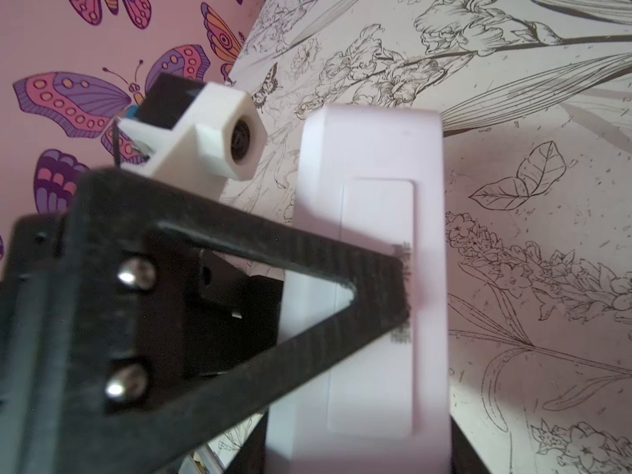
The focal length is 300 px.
Robot, how far are your fingertips from the alarm seen at (x=376, y=387)? Tell me briefly.
28 mm, roughly.
